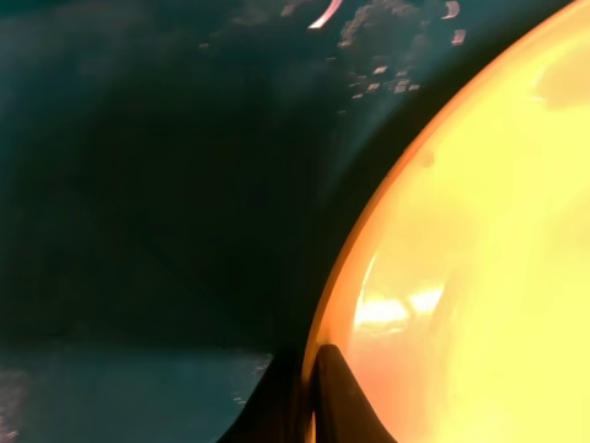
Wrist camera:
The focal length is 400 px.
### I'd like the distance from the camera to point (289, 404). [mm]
Point (289, 404) has a depth from the camera of 67 mm.

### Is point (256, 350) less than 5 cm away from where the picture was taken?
no

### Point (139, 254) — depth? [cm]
Relative to the camera, point (139, 254) sits at a depth of 9.0 cm.

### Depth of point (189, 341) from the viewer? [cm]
Point (189, 341) is at a depth of 9.8 cm.

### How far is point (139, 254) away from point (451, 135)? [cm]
The distance from point (139, 254) to point (451, 135) is 7.2 cm.

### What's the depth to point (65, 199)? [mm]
Point (65, 199) has a depth from the camera of 85 mm.

